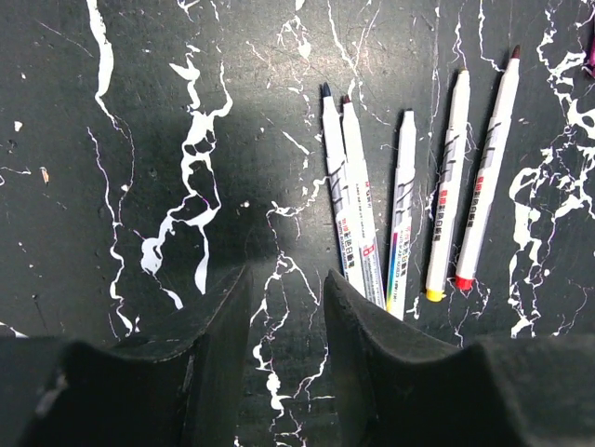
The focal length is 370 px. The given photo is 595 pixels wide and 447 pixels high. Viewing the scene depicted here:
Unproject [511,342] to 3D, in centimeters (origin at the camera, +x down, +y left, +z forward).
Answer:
(1.1, -2.1, 3.4)

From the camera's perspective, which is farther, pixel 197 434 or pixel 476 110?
pixel 476 110

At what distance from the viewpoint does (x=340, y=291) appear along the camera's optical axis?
11.0 cm

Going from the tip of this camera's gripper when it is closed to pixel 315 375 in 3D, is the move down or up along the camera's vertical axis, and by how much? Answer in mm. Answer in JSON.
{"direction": "down", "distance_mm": 77}

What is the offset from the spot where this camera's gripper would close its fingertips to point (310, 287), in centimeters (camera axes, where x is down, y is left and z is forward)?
(1.7, -1.3, 6.4)

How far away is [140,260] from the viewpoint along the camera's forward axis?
19.4 cm

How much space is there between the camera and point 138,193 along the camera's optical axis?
18.4cm

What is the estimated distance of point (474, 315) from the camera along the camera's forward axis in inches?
9.31

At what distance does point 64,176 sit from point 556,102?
26.3cm

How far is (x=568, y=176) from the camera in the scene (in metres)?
0.216

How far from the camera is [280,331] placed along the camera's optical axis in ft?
0.719

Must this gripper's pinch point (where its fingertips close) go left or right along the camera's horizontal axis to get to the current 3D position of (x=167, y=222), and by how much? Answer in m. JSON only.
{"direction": "left", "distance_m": 0.062}

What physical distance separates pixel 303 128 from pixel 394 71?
0.054 meters

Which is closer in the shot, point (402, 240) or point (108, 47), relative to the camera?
point (108, 47)

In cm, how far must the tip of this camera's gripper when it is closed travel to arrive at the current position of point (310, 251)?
5.9

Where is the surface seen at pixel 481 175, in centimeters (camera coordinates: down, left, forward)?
(-2.8, -10.5, 20.1)

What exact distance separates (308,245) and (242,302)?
0.092 meters

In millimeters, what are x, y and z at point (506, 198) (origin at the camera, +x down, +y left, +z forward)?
(-16, -127, 214)

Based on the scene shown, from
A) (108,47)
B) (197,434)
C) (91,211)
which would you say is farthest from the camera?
(91,211)

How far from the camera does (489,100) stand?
195 mm

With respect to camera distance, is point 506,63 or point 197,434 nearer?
point 197,434

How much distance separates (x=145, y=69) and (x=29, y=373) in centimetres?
16.6

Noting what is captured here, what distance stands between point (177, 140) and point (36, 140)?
0.064m

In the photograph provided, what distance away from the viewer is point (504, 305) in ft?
0.780

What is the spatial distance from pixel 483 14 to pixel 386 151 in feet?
0.268

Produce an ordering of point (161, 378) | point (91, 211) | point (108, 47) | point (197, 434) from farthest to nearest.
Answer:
point (91, 211) → point (108, 47) → point (197, 434) → point (161, 378)

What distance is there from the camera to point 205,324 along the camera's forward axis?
84 millimetres
